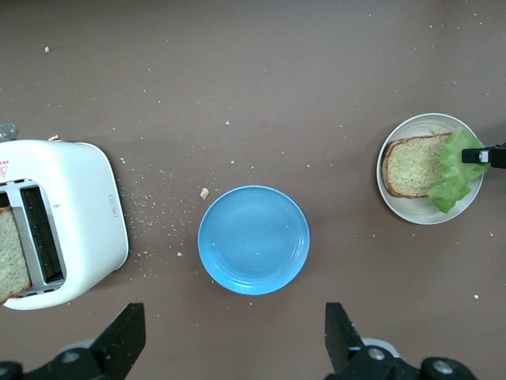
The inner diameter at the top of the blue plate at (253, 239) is 7.2 inches.
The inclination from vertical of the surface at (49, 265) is 53 deg.
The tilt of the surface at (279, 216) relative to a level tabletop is 12 deg.
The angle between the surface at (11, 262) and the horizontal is 85 deg.
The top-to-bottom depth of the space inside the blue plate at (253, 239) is 0.7 inches.
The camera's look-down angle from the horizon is 85 deg.
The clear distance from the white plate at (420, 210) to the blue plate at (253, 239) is 5.7 inches.
